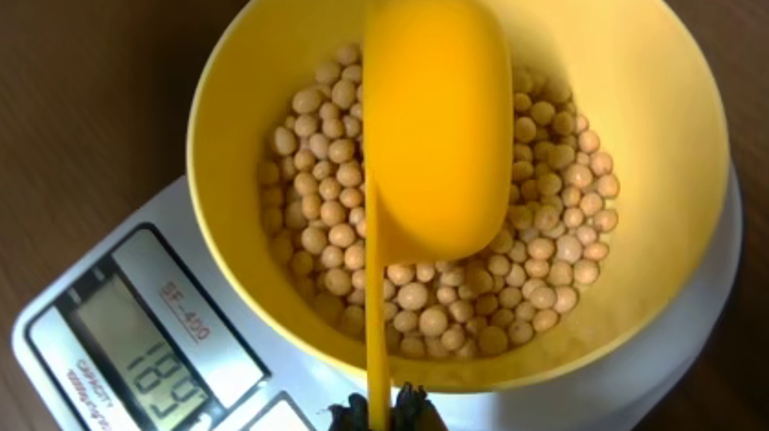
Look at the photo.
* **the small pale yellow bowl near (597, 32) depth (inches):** 6.0
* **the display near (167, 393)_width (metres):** 0.018
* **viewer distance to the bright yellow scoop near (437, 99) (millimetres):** 120
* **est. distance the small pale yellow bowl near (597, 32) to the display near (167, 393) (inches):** 6.3
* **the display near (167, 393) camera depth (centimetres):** 18.1
